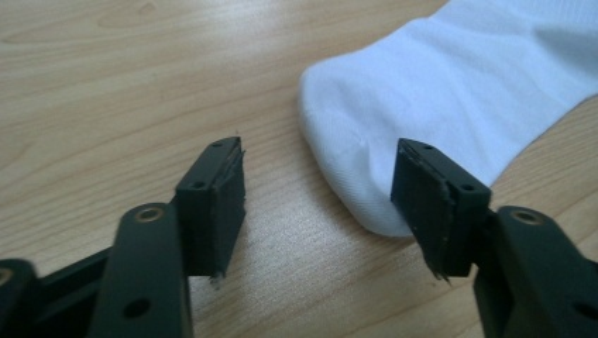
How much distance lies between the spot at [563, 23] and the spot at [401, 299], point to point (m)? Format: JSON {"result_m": 0.167}
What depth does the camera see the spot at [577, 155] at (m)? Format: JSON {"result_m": 0.132}
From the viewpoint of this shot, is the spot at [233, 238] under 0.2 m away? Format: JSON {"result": true}
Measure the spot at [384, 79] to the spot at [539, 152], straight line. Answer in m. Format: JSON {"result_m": 0.075}
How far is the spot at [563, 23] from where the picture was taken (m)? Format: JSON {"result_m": 0.157}
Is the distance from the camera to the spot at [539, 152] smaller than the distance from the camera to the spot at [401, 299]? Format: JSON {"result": false}
